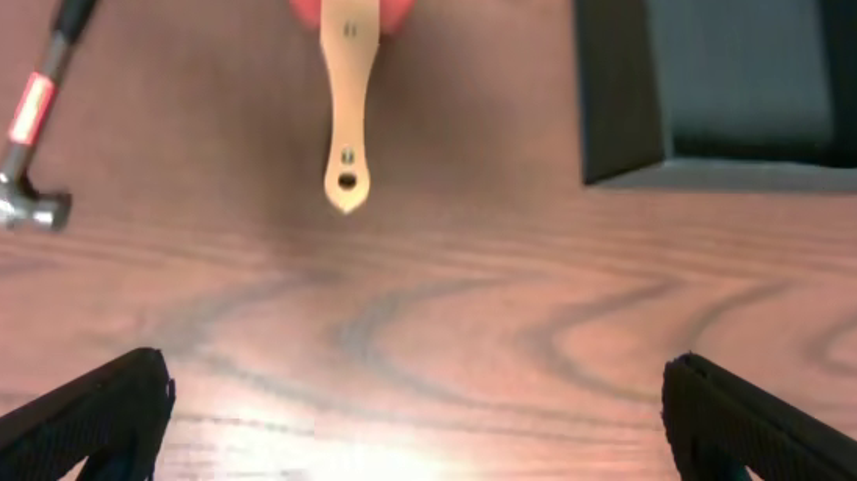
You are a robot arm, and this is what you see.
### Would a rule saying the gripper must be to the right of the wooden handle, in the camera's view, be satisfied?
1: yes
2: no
1

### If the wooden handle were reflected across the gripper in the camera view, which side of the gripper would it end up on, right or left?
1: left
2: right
2

